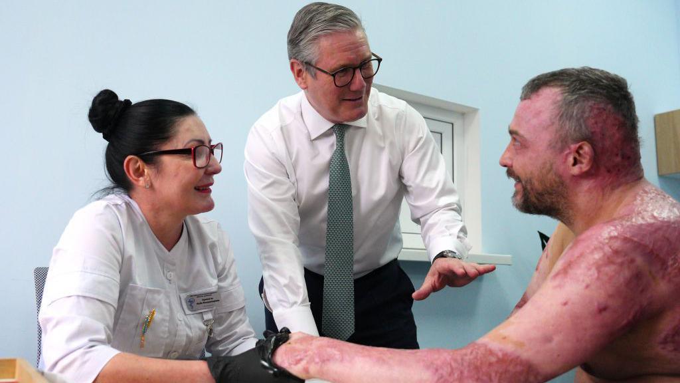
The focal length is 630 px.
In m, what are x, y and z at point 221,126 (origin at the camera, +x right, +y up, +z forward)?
(-0.48, 0.26, 2.56)

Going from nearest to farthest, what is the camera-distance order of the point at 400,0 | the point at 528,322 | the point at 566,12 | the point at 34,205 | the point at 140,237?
the point at 528,322, the point at 140,237, the point at 34,205, the point at 400,0, the point at 566,12

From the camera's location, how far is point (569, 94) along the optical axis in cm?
127

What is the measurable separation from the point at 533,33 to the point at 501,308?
5.58 feet

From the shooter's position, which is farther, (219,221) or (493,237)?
(493,237)

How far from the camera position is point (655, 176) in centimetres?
451

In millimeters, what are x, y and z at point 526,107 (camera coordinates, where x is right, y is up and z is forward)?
(392, 177, 1335)

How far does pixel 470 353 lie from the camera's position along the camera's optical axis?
107cm

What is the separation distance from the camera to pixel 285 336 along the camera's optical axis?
1260mm

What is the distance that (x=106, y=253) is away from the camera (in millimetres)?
1469

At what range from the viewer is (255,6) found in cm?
274

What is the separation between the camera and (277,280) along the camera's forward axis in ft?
5.92

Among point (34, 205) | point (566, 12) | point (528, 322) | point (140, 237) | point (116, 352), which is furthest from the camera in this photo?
point (566, 12)

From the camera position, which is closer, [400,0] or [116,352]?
[116,352]

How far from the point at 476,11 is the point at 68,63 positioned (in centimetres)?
228

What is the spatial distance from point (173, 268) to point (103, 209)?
246mm

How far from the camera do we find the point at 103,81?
2324 millimetres

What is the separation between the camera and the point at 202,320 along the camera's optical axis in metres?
1.72

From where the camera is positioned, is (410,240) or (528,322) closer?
(528,322)

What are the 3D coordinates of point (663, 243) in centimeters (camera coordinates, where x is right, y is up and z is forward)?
(57, -9, 111)

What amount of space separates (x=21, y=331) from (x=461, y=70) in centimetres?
251

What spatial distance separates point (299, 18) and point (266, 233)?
0.67 metres

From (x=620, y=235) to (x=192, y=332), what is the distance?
1071 millimetres
